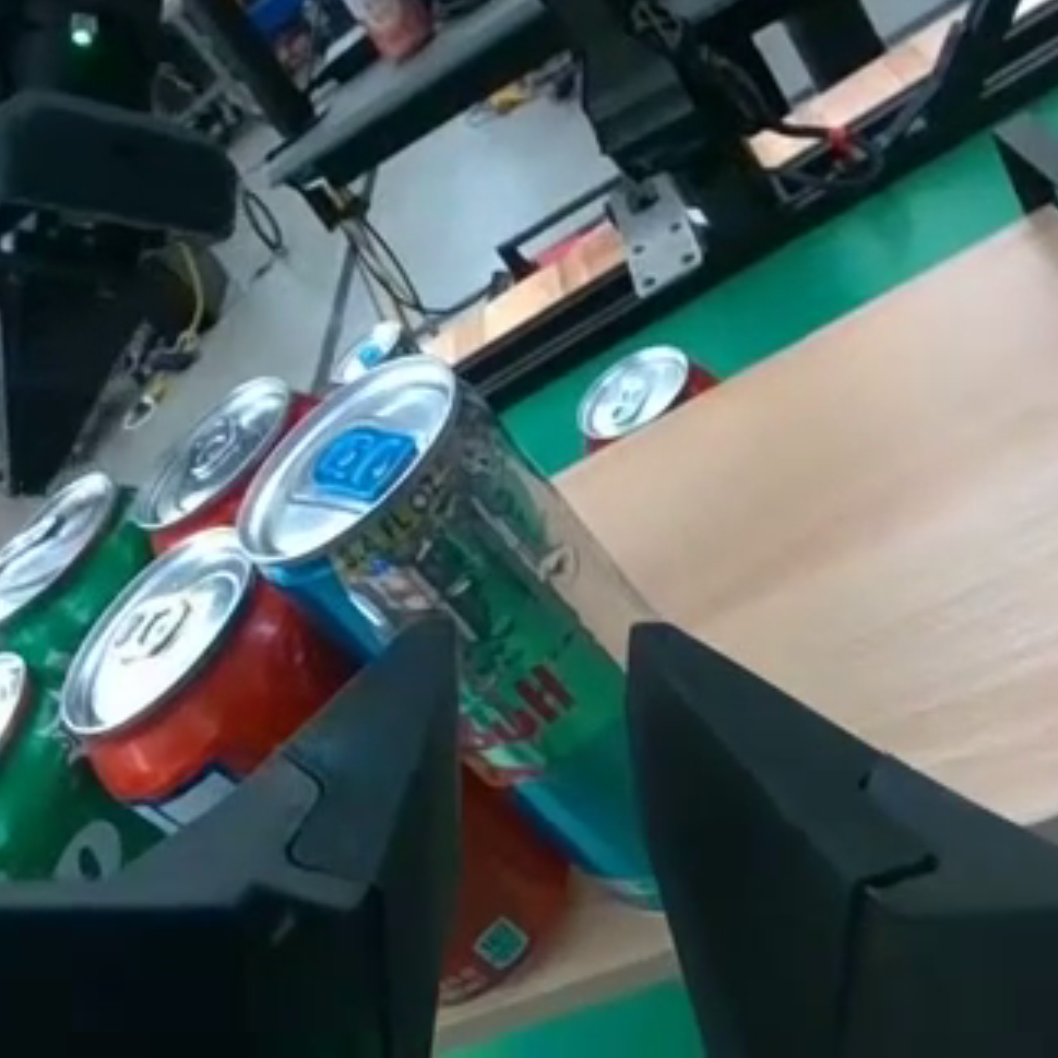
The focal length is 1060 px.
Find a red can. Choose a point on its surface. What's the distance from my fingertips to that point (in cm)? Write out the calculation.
Where the fingertips would meet: at (546, 664), depth ≈ 11.0 cm
Red can: at (188, 502), depth ≈ 26.2 cm
Forward = object depth - fingertip depth = 26.2 - 11.0 = 15.2 cm
Right of the fingertips ≈ -7.4 cm
Down from the fingertips ≈ -1.3 cm
Distance = sqrt(forward^2 + right^2 + down^2) = sqrt(15.2^2 + (-7.4)^2 + (-1.3)^2) = 17.0 cm
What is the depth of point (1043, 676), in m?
0.23
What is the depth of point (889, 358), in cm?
33.2
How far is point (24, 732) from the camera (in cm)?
23.8
